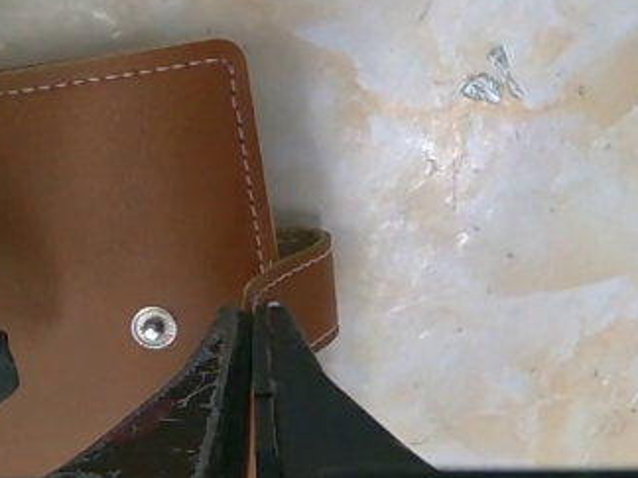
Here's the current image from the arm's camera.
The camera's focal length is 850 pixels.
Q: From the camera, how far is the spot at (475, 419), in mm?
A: 203 mm
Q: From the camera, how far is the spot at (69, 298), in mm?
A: 165 mm
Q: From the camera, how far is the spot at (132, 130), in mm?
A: 153 mm
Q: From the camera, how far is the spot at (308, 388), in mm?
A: 104 mm
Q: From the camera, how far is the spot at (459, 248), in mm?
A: 188 mm
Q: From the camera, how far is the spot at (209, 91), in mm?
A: 153 mm
